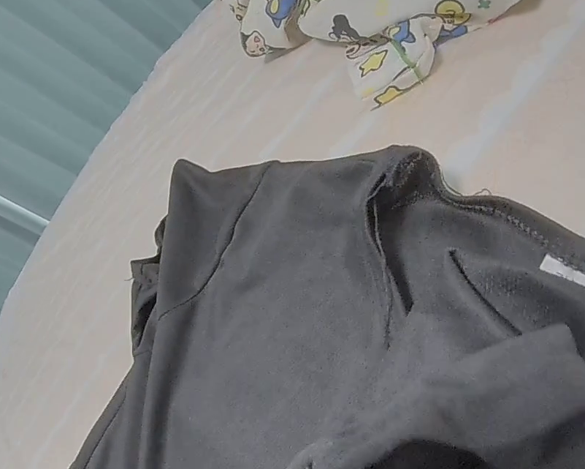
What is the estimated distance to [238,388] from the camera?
0.632 ft

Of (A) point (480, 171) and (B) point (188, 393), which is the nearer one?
(A) point (480, 171)

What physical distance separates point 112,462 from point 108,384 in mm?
85

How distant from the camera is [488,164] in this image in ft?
0.529

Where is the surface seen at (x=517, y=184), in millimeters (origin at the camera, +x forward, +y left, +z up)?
(147, -95, 23)

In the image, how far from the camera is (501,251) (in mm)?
135

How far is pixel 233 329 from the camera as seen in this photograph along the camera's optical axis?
0.217 meters

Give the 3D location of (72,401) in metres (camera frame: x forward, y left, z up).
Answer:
(0.351, 0.240, -0.174)

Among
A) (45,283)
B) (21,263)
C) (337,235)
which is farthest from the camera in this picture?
(21,263)

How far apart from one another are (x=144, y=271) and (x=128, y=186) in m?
0.325

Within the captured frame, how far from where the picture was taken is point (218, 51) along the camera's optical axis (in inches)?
23.53

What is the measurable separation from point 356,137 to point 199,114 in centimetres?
30.9

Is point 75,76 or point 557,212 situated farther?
point 75,76

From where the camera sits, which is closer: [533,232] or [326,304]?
[533,232]

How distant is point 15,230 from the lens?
4.597 feet

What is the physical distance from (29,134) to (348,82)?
1470 mm

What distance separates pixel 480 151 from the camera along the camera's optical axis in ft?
0.548

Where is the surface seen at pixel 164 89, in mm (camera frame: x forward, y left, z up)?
(759, 267, 306)

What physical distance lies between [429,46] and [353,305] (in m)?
0.157

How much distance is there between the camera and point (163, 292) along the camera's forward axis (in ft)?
0.851

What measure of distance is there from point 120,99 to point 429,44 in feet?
4.705

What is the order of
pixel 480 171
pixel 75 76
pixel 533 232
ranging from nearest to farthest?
pixel 533 232, pixel 480 171, pixel 75 76

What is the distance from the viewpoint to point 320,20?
0.289 meters
